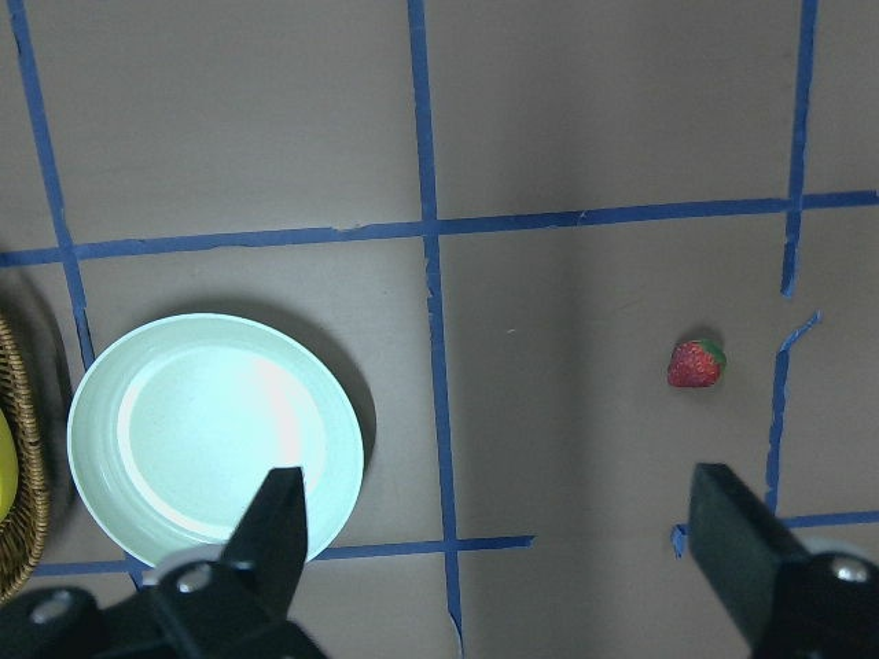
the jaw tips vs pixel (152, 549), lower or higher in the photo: Higher
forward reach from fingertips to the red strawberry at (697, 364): 0.257 meters
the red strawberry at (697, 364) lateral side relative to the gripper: Right
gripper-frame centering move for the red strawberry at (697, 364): 0.142 meters to the right / 0.038 meters down
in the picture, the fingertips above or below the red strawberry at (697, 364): Below
